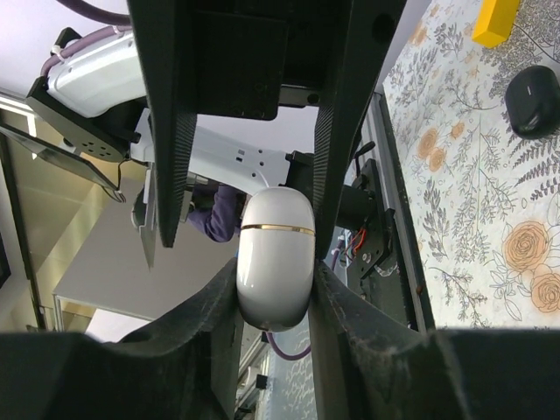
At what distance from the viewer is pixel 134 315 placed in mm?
2271

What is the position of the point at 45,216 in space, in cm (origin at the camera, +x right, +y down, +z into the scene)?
(-226.2, 6.4, 361.7)

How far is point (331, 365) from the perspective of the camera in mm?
73

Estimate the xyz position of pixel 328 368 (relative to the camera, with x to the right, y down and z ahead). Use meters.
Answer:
(0.010, 0.032, 0.076)

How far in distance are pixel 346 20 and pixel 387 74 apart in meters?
0.647

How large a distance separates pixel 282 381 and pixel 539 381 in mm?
764

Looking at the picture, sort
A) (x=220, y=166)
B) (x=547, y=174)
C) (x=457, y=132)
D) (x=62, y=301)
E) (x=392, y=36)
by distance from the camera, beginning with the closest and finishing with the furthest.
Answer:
(x=392, y=36)
(x=547, y=174)
(x=457, y=132)
(x=220, y=166)
(x=62, y=301)

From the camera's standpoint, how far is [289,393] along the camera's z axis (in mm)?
663

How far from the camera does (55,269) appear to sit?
4.181 m

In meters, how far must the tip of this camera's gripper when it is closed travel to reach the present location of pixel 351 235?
0.472

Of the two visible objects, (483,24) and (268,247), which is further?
(483,24)

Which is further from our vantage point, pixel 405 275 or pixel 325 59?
pixel 405 275

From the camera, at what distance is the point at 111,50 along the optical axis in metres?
0.316

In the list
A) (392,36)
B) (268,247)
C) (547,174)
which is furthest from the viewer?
(547,174)

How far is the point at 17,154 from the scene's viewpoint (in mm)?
3112

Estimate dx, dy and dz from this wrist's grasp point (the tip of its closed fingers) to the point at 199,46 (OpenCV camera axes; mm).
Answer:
(-32, -88, 9)

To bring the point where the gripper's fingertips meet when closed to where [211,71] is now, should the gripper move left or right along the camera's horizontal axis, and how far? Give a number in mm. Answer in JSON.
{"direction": "left", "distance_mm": 29}

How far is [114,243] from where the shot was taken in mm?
2486

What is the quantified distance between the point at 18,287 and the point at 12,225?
37.98 inches

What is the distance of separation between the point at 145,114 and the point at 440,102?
1.185 feet

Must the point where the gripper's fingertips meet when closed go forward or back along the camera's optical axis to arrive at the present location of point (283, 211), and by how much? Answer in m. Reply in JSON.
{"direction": "back", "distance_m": 0.043}

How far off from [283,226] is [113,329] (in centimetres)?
366.1

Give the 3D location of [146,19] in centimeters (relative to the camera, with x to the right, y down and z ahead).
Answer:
(-4.3, -6.1, 12.1)

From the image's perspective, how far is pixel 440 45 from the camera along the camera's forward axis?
0.512 meters

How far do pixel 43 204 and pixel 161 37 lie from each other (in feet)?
13.210

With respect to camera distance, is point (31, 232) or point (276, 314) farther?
point (31, 232)

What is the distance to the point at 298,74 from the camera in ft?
0.579
